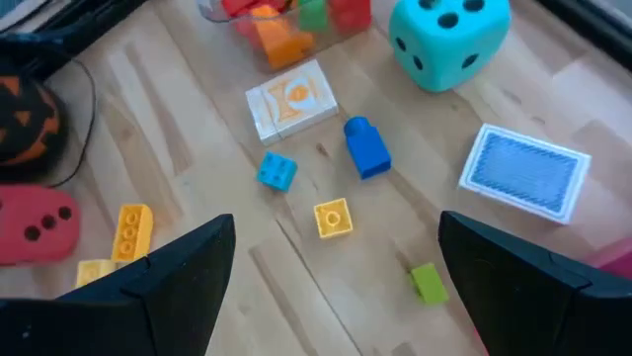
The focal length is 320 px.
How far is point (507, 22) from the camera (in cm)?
27.0
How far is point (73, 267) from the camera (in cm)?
39.0
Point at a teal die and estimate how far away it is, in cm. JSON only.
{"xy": [449, 40], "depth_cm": 26.6}
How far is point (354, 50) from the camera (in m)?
0.38
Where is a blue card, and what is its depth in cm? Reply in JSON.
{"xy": [526, 170], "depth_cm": 28.2}
